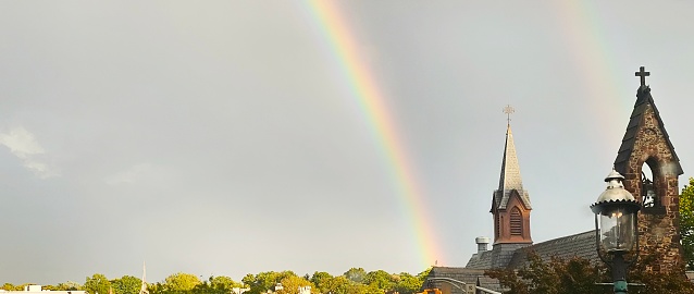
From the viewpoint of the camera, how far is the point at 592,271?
1219 inches

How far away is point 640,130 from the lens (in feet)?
142

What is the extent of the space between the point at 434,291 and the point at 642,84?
28.9 meters

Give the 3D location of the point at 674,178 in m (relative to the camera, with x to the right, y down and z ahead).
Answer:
(15.82, 1.50, 43.53)

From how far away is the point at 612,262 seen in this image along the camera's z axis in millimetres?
15492

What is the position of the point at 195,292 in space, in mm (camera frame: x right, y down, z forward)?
(-10614, 10157, 63125)

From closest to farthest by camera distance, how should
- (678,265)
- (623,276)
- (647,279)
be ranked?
(623,276) < (647,279) < (678,265)

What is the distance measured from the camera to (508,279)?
35594 mm

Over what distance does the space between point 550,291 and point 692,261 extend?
5287 cm

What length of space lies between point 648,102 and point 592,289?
16766 mm

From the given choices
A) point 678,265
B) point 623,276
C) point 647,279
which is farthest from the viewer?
point 678,265

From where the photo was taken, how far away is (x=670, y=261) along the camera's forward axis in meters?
42.6

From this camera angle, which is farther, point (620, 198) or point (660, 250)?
point (660, 250)

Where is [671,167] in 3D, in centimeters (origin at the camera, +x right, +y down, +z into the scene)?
(1564, 97, 4347)

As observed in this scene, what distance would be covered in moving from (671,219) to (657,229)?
0.91 meters

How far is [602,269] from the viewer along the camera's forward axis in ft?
108

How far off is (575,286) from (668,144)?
15984 mm

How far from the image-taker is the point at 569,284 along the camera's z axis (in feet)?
101

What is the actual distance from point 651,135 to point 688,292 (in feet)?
53.2

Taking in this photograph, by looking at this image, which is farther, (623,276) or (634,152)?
(634,152)

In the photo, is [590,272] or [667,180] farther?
[667,180]

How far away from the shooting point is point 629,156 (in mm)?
42250

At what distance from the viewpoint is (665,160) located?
142 feet
